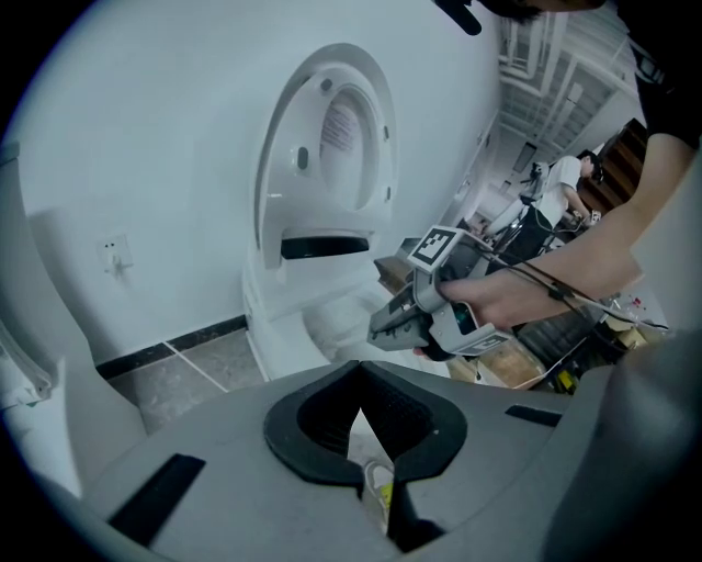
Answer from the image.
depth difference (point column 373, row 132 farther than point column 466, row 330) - 227 mm
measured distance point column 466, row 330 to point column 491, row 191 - 4503 mm
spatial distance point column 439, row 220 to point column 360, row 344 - 2016 mm
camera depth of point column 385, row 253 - 1342 mm
